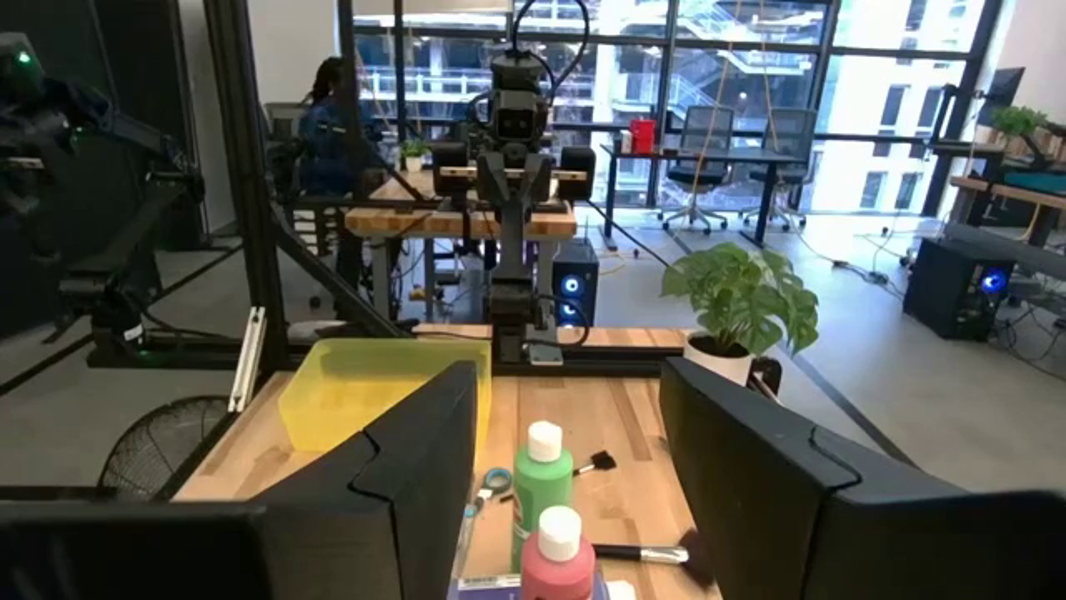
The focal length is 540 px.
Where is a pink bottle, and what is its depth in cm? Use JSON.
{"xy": [557, 550], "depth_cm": 34.5}
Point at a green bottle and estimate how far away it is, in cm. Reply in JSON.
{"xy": [542, 460], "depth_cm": 43.5}
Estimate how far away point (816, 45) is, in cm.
457.1
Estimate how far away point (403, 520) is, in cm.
6.2
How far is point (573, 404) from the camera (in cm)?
78.1
